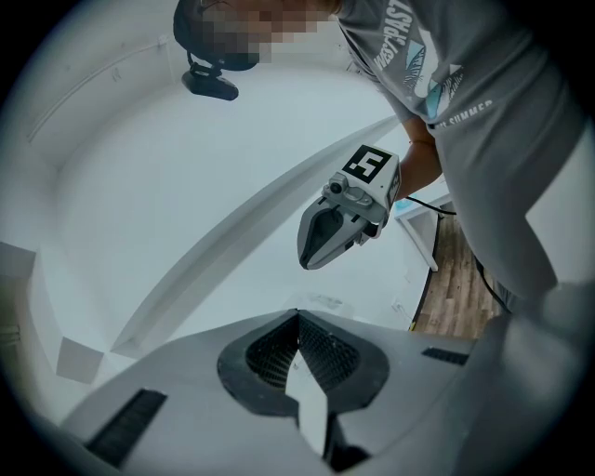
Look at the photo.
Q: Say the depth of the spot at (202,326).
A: around 0.508 m
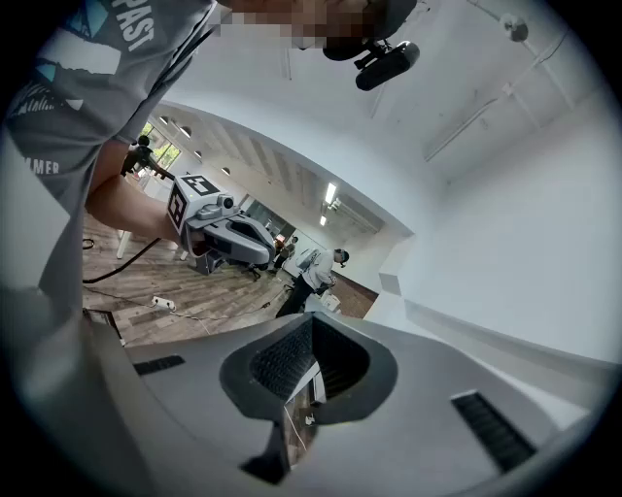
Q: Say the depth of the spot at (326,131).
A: around 1.435 m
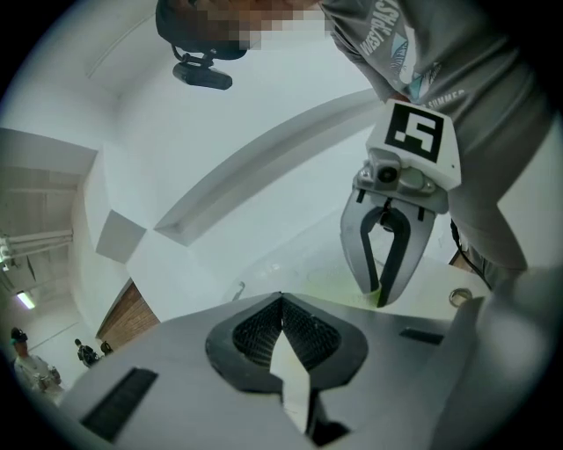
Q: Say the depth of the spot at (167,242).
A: around 0.568 m
